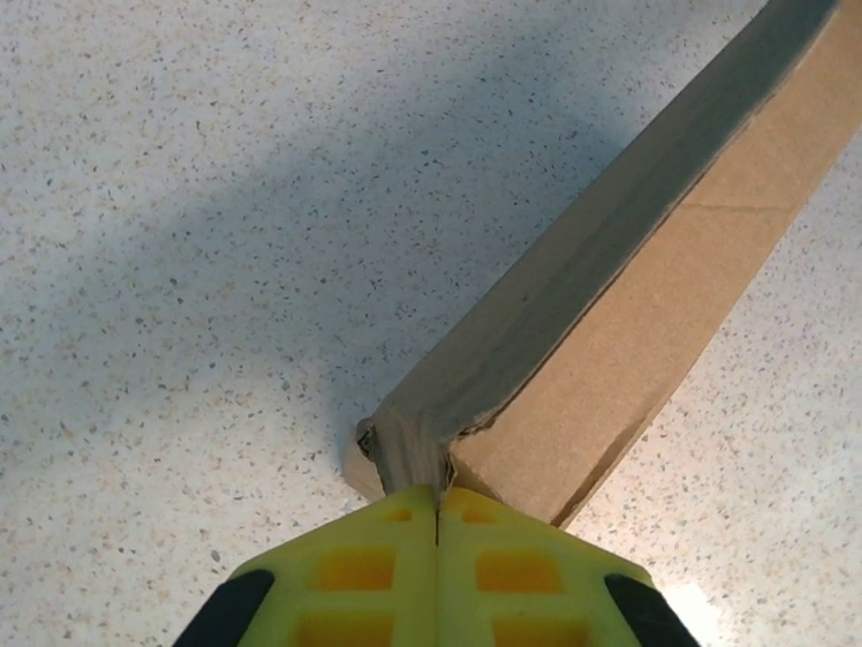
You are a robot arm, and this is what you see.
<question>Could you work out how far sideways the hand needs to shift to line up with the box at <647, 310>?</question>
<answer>5.2 centimeters right</answer>
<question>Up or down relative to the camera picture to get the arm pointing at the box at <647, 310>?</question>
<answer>up</answer>
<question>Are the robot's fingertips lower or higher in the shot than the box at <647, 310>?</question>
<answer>lower</answer>
